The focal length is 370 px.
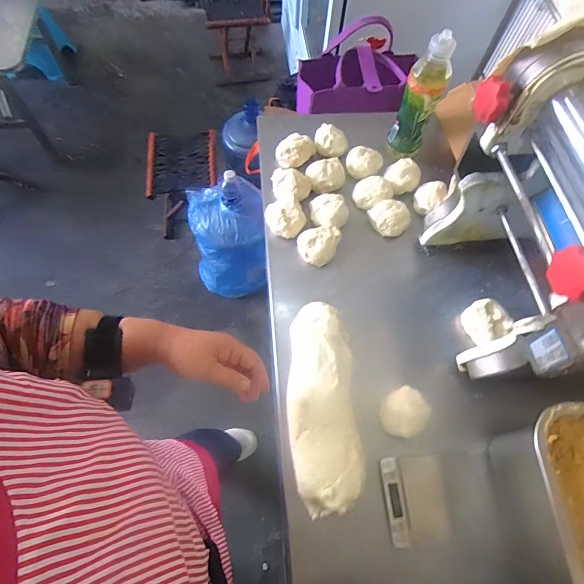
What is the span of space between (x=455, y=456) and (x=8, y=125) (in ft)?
6.211

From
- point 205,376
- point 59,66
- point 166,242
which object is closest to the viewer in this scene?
point 205,376

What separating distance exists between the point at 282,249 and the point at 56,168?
1496 millimetres

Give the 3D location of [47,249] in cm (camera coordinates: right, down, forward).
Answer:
(-108.0, -19.0, 163.1)

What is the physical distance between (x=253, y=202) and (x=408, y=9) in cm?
75.7

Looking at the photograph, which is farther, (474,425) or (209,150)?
(209,150)

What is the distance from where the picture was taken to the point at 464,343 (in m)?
0.598

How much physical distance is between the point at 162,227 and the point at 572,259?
152.6 cm

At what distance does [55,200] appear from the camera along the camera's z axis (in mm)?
1625

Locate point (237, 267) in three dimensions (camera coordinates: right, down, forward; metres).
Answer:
(-0.187, -0.083, 1.275)

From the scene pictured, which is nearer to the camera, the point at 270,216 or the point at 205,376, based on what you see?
the point at 205,376

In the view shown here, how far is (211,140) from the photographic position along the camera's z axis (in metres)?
1.412

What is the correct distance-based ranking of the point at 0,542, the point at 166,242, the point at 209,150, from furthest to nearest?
the point at 166,242 → the point at 209,150 → the point at 0,542

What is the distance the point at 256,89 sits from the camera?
2.023 meters

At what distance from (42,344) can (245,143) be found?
3.910 feet

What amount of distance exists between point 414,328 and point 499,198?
23.4cm

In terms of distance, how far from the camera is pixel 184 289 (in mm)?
1546

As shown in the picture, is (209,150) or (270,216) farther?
(209,150)

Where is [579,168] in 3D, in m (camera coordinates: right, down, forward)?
(0.294, -0.127, 0.377)

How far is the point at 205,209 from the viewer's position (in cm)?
118.9

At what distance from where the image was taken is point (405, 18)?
115.3 centimetres

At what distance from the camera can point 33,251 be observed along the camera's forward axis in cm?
164.9

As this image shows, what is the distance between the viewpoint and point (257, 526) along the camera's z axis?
3.752 feet
